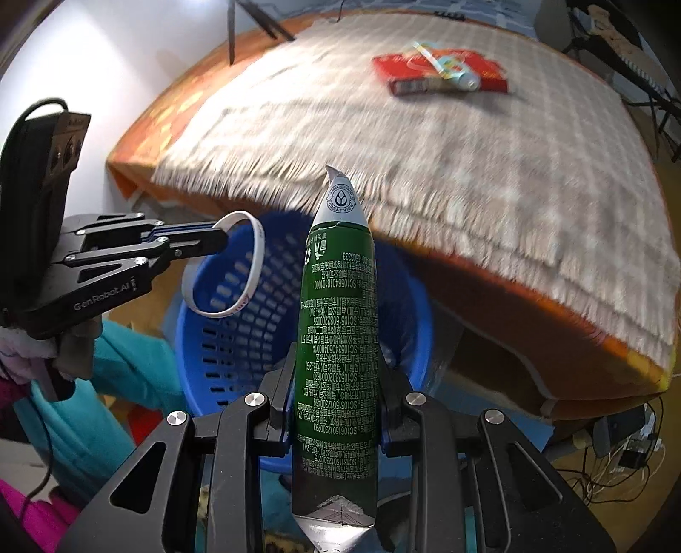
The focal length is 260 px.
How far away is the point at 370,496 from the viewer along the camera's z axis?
0.06 metres

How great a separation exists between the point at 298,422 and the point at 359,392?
0.02 meters

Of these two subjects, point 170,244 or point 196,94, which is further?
point 196,94

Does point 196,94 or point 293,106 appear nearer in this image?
point 293,106

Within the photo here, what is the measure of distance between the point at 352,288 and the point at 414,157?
5.88 inches

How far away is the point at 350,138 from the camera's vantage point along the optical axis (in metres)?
0.20

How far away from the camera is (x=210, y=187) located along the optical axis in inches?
9.30

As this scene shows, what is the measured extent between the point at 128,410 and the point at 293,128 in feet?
2.13

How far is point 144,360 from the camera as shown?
1.098 ft

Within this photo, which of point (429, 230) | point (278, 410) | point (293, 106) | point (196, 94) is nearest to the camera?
point (278, 410)

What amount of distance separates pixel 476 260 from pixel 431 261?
0.102 ft

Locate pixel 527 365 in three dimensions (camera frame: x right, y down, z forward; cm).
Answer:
(26.0, 11.3, 27.2)

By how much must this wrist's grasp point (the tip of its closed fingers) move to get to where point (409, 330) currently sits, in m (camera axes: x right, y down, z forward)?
(0.062, 0.005, 0.087)

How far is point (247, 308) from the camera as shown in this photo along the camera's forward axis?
0.35m

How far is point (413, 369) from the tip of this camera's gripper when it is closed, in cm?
8.1

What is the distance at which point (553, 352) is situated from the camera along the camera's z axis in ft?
0.56

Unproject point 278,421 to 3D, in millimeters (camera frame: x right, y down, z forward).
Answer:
(-17, 43, 71)

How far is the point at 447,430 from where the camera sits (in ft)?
0.20

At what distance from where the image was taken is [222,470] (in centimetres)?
4.6

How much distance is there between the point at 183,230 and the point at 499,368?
47.5 cm

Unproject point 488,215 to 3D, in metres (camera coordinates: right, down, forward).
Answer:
(0.105, -0.046, 0.153)

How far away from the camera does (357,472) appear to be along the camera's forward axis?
6.5 cm

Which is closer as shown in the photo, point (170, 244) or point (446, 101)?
point (170, 244)

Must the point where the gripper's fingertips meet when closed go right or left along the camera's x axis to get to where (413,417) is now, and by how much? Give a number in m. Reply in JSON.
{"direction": "right", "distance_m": 0.023}

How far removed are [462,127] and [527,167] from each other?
0.217ft

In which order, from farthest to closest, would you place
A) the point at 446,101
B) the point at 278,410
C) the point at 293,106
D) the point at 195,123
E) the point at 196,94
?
the point at 196,94 → the point at 195,123 → the point at 293,106 → the point at 446,101 → the point at 278,410

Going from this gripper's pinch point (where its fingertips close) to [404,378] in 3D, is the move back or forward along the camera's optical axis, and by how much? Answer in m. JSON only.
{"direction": "back", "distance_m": 0.040}
